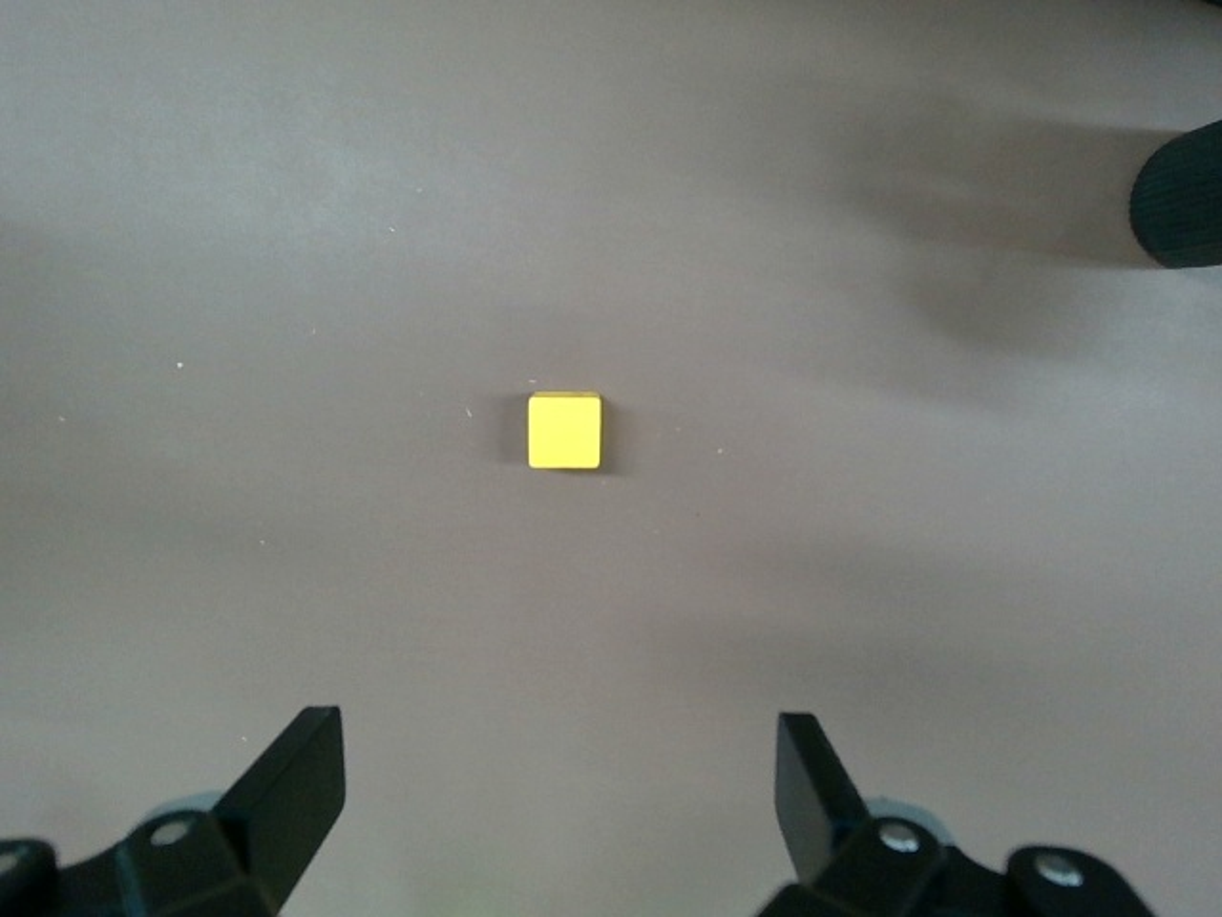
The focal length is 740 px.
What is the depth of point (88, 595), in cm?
58.6
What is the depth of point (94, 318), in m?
0.547
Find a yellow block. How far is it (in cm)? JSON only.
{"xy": [562, 419], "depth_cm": 51.3}
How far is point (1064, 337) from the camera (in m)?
0.553
